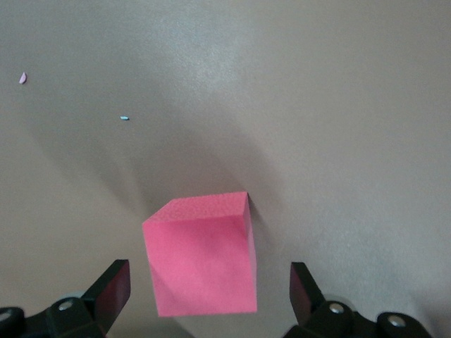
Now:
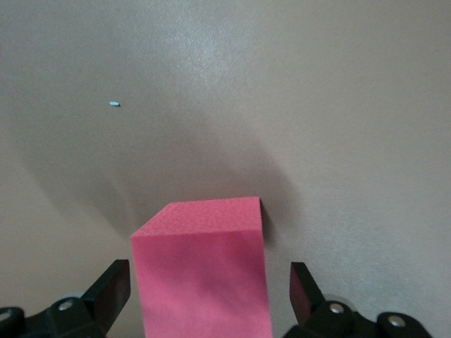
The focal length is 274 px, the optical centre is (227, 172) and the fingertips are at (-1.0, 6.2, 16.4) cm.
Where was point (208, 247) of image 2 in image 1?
[202, 231]
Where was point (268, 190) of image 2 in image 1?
[256, 186]
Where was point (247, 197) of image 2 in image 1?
[237, 192]
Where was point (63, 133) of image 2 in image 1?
[82, 143]
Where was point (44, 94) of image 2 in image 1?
[66, 111]
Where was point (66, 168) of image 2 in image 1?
[85, 173]
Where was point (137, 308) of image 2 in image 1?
[149, 290]
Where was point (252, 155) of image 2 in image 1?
[242, 156]
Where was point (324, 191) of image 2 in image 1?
[311, 187]
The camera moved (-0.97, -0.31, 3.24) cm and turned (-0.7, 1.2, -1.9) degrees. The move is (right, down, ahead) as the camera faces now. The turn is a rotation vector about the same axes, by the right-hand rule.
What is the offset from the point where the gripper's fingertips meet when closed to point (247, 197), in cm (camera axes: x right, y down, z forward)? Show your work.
Match in image 1: (237, 192)
Lens distortion: small
Corrected for the turn = (237, 192) rotated by (0.7, -1.2, 1.9) degrees = (231, 189)
Parallax in x = 231 - 247 = -16 px
Pixels from centre = 231 - 227 = 4 px
Depth = (focal length · move right - pixels from centre · move ahead) / parallax = (274 · (-0.97) - 4 · 3.24) / (-16) = (-265.78 - 12.96) / (-16) = -278.74 / (-16) = 17.4 cm
Right of the camera = (x - centre x) · depth / focal length = (247 - 227) · 17.4 / 274 = 1.3 cm
Down from the camera = (y - centre y) · depth / focal length = (197 - 172) · 17.4 / 274 = 1.6 cm
From the fingertips = (right, down, depth) - fingertips = (1.3, 1.6, 17.4) - (-1.0, 6.2, 16.4) = (2.3, -4.6, 1.0) cm
Between the fingers? no
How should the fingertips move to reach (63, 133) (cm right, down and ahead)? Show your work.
Match in image 1: (82, 143)
Lens distortion: small
Corrected for the turn = (82, 143) rotated by (0.7, -1.2, 1.9) degrees = (75, 134)
Parallax in x = 75 - 63 = 12 px
Pixels from centre = 75 - 227 = -152 px
Depth = (focal length · move right - pixels from centre · move ahead) / parallax = (274 · (-0.97) - (-152) · 3.24) / 12 = (-265.78 - (-492.48)) / 12 = 226.7 / 12 = 18.9 cm
Right of the camera ≈ -11.5 cm
Down from the camera ≈ -2.7 cm
From the fingertips = (right, down, depth) - fingertips = (-11.5, -2.7, 18.9) - (-1.0, 6.2, 16.4) = (-10.5, -8.9, 2.5) cm
Between the fingers? no
